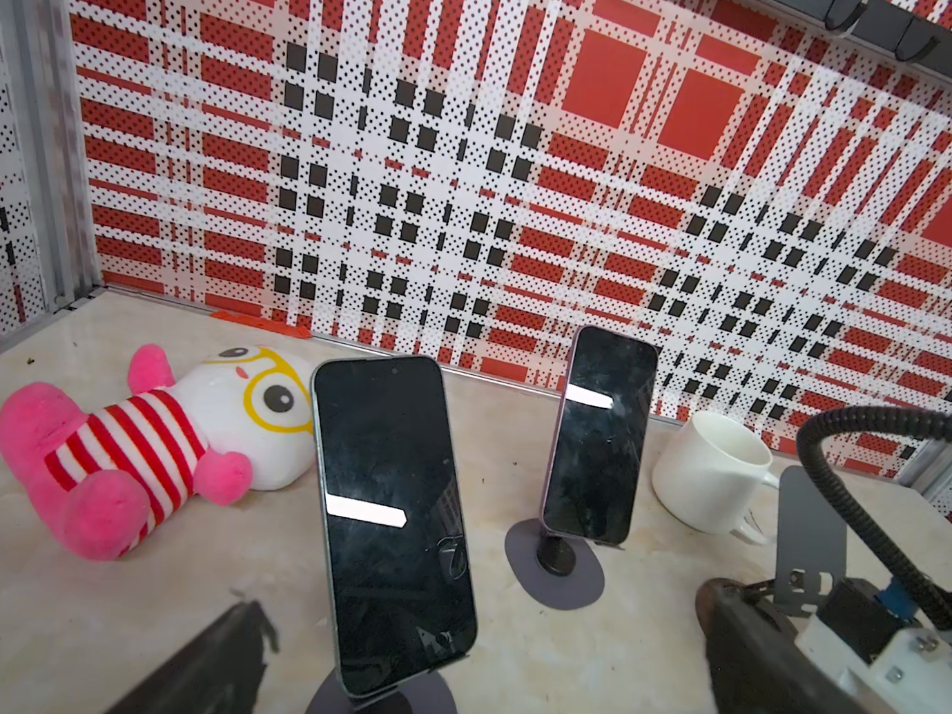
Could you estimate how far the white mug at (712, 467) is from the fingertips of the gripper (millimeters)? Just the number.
412
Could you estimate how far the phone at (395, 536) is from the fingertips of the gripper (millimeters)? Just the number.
148
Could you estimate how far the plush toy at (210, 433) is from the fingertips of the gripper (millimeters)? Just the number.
290
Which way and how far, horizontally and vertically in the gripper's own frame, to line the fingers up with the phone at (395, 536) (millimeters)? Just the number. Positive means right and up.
-43, -88
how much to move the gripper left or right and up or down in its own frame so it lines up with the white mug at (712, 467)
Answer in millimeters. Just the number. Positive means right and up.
220, -193
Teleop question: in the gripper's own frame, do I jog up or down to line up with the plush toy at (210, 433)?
down
